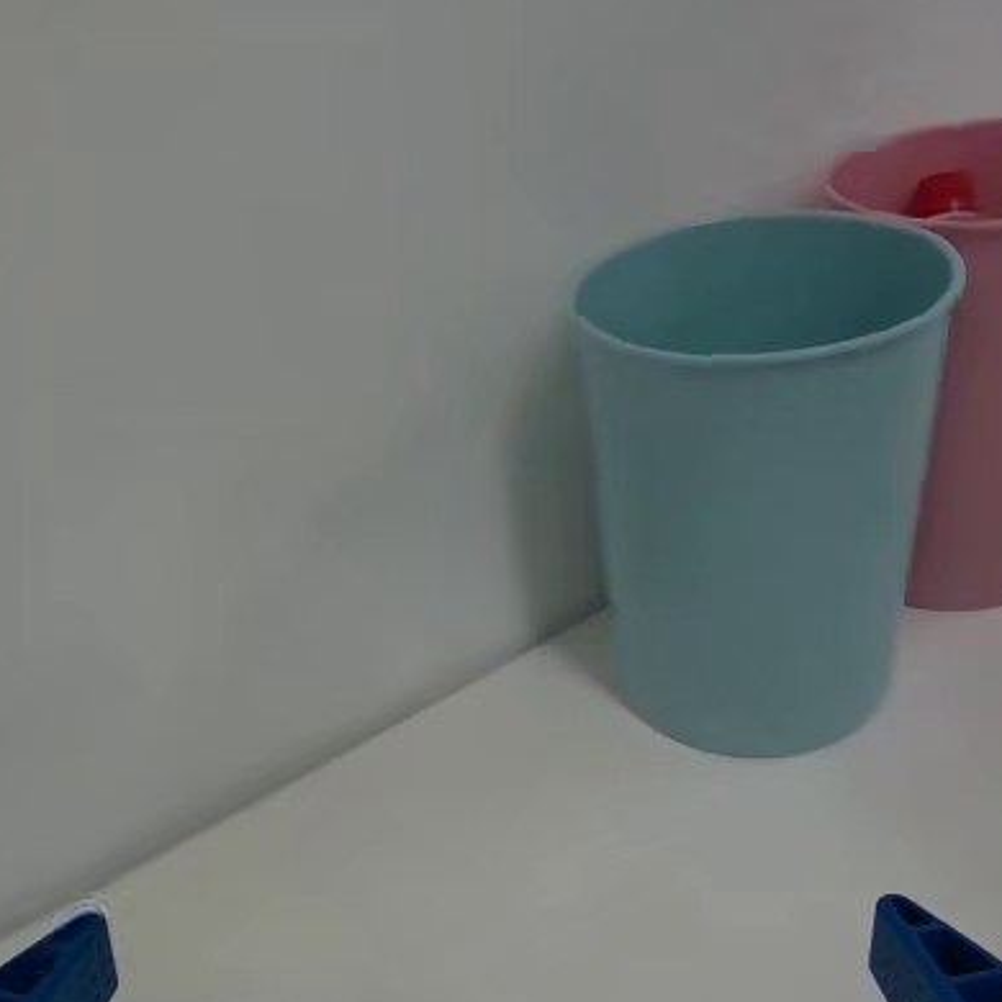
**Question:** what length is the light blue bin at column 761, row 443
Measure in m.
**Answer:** ~0.261 m.

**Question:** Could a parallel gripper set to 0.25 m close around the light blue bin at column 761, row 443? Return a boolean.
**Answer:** True

